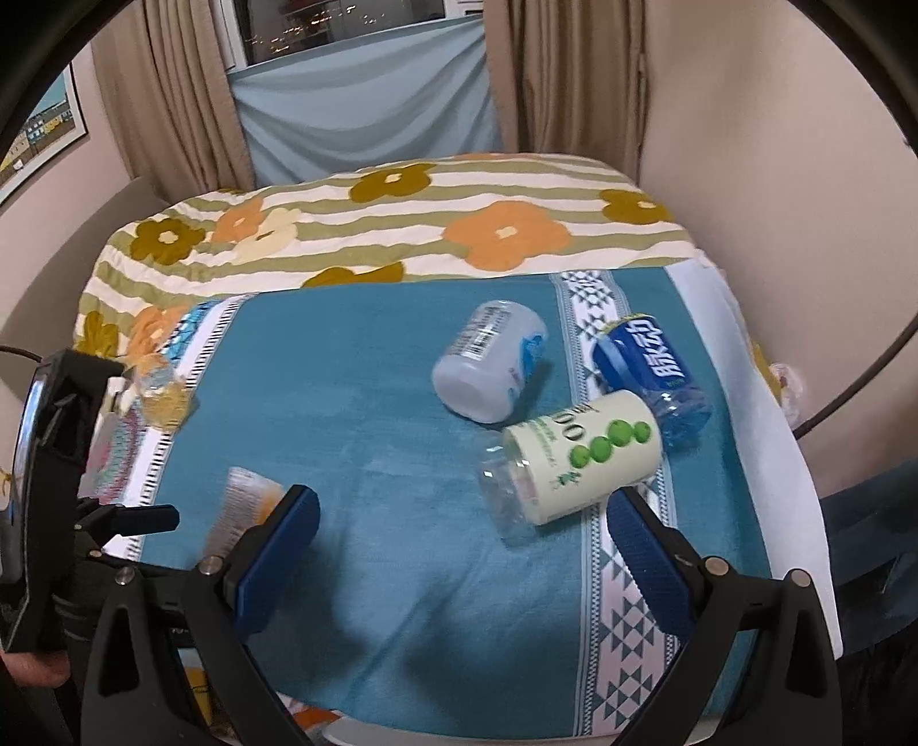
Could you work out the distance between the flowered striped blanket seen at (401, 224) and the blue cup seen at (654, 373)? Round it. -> 76 centimetres or so.
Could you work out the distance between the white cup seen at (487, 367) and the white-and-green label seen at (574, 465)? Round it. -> 8 centimetres or so.
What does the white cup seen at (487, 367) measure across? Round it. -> My estimate is 6 centimetres.
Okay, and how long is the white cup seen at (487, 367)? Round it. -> 9 centimetres, roughly.
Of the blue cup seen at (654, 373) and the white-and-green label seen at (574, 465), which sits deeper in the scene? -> The blue cup, it's more distant.
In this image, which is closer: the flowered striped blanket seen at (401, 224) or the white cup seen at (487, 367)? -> The white cup is nearer.
